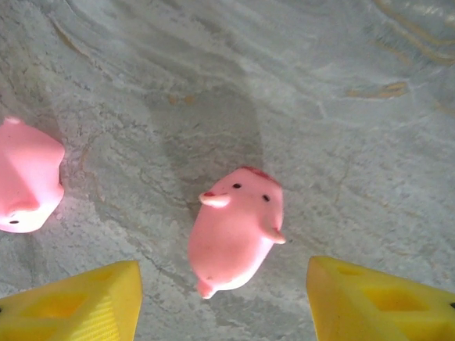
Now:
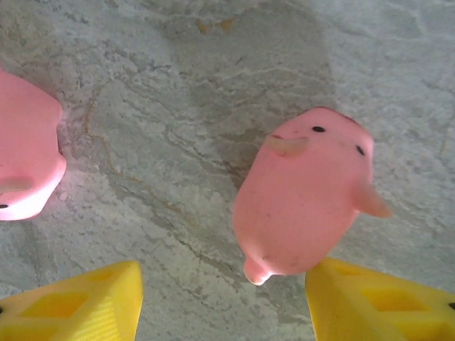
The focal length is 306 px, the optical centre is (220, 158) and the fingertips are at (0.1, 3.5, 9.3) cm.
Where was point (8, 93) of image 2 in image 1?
[29, 142]
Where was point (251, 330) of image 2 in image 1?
[195, 330]
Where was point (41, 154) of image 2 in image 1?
[46, 185]
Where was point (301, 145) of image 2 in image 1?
[224, 199]
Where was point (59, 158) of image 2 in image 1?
[59, 187]
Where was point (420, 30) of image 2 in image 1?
[322, 114]
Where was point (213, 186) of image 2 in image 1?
[173, 216]
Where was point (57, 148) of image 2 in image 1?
[58, 179]
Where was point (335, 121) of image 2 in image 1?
[251, 178]
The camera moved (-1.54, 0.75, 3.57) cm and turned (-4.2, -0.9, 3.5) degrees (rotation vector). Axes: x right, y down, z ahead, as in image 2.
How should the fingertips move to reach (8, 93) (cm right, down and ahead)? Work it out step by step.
In image 1: (29, 142)
Lens distortion: small
Corrected for the turn = (29, 142) rotated by (4.2, 0.9, -3.5) degrees = (33, 131)
Disparity in y = 131 - 93 = 38 px
Pixels from centre = 131 - 158 = -27 px
Depth = (focal length * move down - pixels from centre * move ahead) / disparity = (306 * 0.75 - (-27) * 3.57) / 38 = (229.5 - (-96.39)) / 38 = 325.89 / 38 = 8.6 cm
Right of the camera = (x - centre x) * depth / focal length = (8 - 220) * 8.6 / 306 = -6.0 cm
Down from the camera = (y - centre y) * depth / focal length = (93 - 158) * 8.6 / 306 = -1.8 cm
Offset = (right, down, depth) - fingertips = (-6.0, -1.8, 8.6) - (0.1, 3.5, 9.3) = (-6.1, -5.3, -0.7) cm
Between the fingers? no
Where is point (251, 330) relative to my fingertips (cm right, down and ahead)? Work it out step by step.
In image 1: (195, 330)
Lens distortion: small
Corrected for the turn = (195, 330) rotated by (4.2, 0.9, -3.5) degrees = (210, 302)
Disparity in x = 210 - 251 = -41 px
Pixels from centre = 210 - 220 = -10 px
Depth = (focal length * move right - pixels from centre * move ahead) / disparity = (306 * (-1.54) - (-10) * 3.57) / (-41) = (-471.24 - (-35.7)) / (-41) = -435.54 / (-41) = 10.6 cm
Right of the camera = (x - centre x) * depth / focal length = (251 - 220) * 10.6 / 306 = 1.1 cm
Down from the camera = (y - centre y) * depth / focal length = (330 - 158) * 10.6 / 306 = 6.0 cm
Offset = (right, down, depth) - fingertips = (1.1, 6.0, 10.6) - (0.1, 3.5, 9.3) = (1.0, 2.5, 1.3) cm
Between the fingers? no
